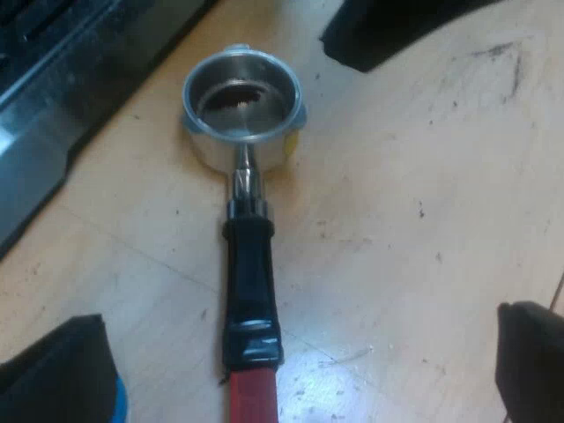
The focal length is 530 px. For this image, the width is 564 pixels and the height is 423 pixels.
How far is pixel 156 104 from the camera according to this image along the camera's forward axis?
11.93 inches

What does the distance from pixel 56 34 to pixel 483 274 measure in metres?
0.240

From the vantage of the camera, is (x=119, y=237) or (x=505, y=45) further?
(x=505, y=45)

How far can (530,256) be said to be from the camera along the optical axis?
0.290 m

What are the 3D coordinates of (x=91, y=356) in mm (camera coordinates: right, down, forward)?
(-40, 26, 108)

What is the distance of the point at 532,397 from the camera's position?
0.348 ft

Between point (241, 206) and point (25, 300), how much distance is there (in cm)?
10.9

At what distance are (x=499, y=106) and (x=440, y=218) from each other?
9.1cm

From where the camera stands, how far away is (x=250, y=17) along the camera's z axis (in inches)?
13.26

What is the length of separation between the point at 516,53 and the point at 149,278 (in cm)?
27.0

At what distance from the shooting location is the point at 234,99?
0.289m

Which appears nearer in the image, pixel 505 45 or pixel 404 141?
pixel 404 141

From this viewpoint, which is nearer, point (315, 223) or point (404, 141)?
point (315, 223)

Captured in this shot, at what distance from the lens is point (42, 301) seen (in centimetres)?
25.2

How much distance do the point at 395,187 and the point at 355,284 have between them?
0.206 feet

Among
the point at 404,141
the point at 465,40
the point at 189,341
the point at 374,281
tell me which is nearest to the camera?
the point at 189,341

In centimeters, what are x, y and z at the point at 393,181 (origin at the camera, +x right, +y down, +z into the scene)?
(5.9, -2.5, 30.0)

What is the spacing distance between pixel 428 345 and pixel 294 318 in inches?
2.64

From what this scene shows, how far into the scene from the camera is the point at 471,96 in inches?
13.01

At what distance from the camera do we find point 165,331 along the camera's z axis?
25.2 centimetres

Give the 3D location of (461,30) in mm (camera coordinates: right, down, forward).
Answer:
(112, -127, 352)

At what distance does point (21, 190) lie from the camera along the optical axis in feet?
0.791

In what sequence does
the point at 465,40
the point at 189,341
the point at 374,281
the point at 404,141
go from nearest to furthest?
the point at 189,341
the point at 374,281
the point at 404,141
the point at 465,40
